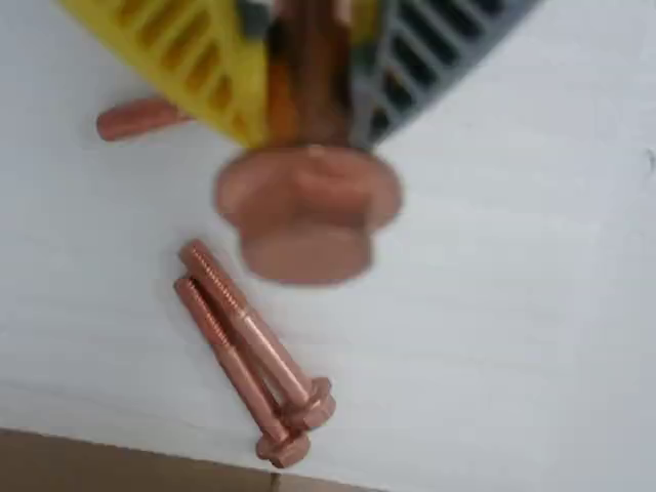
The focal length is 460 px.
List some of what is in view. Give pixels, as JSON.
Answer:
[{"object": "copper bolt", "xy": [308, 220]}]

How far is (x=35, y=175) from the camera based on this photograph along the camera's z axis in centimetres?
20.5

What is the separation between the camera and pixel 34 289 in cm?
21.6
